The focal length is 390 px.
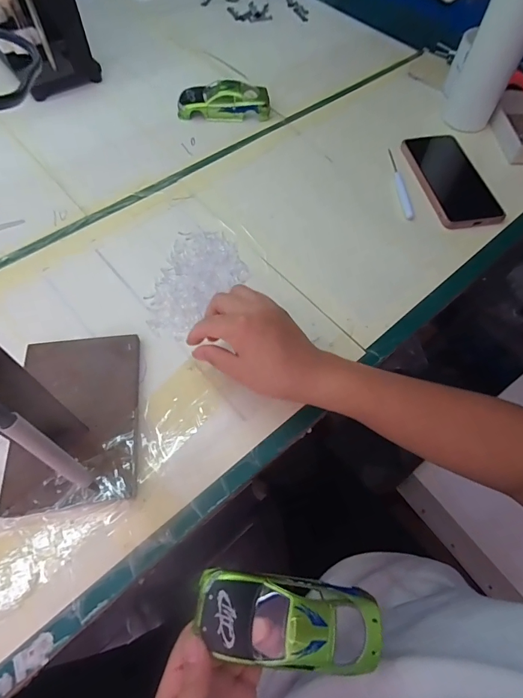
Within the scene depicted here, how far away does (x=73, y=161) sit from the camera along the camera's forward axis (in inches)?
19.64

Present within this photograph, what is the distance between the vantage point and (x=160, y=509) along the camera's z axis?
0.309 meters

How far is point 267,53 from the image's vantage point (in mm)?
650

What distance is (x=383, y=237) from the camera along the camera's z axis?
0.462 meters

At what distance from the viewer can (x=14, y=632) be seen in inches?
10.47

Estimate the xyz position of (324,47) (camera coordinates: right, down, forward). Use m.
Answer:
(0.108, -0.518, 0.671)

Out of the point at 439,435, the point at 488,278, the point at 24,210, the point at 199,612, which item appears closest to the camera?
the point at 199,612

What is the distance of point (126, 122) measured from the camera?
545mm

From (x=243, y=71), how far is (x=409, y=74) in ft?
0.871

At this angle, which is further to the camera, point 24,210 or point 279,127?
point 279,127

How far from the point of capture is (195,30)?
65.7 centimetres

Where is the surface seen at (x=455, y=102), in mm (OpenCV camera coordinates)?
(271, -344, 545)

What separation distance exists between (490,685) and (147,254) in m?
0.449

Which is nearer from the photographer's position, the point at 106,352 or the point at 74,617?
the point at 74,617

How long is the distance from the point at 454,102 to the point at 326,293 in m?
0.374

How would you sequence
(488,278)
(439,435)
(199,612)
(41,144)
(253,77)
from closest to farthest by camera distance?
(199,612) → (439,435) → (41,144) → (253,77) → (488,278)

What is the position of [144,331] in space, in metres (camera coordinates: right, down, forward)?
(-0.115, -0.017, 0.385)

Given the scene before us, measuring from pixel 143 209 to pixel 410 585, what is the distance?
520 millimetres

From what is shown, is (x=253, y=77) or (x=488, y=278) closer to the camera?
(x=253, y=77)

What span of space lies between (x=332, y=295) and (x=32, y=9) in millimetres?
526

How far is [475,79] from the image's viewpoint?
1.665 feet

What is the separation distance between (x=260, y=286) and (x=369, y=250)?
0.459 feet

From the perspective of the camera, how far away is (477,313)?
3.316 feet
